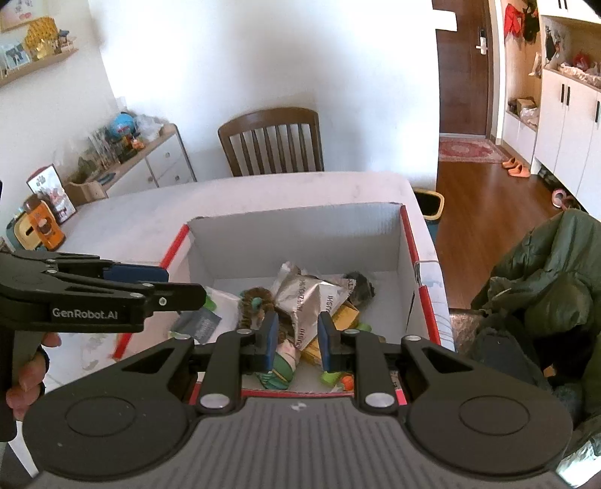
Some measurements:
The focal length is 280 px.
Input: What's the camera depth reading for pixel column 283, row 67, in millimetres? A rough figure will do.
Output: 1035 millimeters.
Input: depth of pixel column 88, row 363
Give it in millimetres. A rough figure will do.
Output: 328 millimeters.
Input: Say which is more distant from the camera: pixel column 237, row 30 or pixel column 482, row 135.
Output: Pixel column 482, row 135.
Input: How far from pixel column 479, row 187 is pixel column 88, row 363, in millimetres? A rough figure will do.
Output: 2312 millimeters.
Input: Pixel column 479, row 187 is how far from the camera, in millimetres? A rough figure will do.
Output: 1753 millimeters.
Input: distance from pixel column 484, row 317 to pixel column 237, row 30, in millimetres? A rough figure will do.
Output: 1379 millimeters.
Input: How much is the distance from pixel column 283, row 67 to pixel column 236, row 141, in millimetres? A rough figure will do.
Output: 405 millimeters.
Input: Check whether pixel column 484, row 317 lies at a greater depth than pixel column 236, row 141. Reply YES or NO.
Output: NO.
